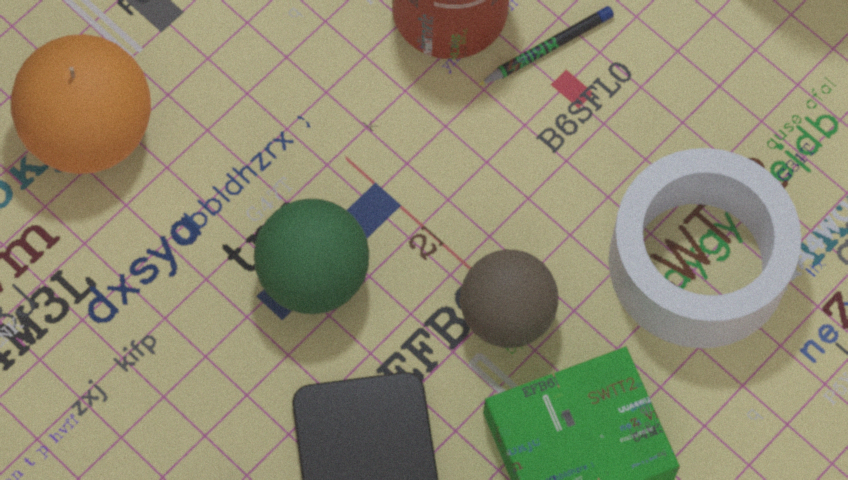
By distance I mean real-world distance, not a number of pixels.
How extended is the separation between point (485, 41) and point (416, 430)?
246mm

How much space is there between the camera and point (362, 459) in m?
1.362

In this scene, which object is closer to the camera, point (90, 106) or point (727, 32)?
point (90, 106)

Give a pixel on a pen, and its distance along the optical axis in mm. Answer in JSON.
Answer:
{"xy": [550, 44], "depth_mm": 1460}

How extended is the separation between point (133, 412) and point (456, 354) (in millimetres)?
189

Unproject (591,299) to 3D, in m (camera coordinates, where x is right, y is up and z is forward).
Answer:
(0.098, -0.035, 1.409)

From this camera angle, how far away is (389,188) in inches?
56.38

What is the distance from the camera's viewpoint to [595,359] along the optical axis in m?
1.364

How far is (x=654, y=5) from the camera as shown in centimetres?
148.0

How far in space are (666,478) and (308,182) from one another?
0.277 m

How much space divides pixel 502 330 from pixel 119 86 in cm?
26.1

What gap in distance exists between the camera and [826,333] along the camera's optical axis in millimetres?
1404

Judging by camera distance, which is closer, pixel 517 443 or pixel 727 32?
pixel 517 443

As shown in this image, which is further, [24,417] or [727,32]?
[727,32]

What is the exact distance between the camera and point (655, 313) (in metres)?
1.371

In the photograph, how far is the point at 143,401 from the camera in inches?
54.36

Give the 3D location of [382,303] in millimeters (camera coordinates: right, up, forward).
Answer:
(-24, -37, 1405)

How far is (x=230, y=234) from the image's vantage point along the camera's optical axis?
1419 millimetres
